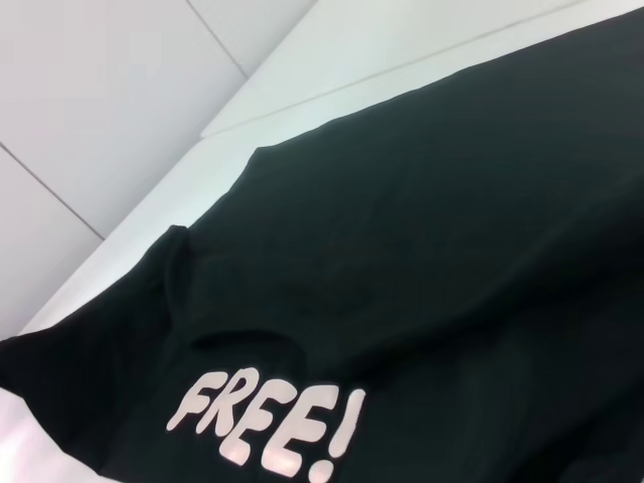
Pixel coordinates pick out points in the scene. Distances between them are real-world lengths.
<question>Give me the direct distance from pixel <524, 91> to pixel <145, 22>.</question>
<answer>~763 millimetres</answer>
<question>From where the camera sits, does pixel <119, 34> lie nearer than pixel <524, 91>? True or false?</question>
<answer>False</answer>
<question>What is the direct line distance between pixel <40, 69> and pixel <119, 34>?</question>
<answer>~138 millimetres</answer>
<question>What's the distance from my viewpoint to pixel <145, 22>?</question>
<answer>~1007 millimetres</answer>
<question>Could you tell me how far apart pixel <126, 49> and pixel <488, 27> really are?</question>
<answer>~629 millimetres</answer>
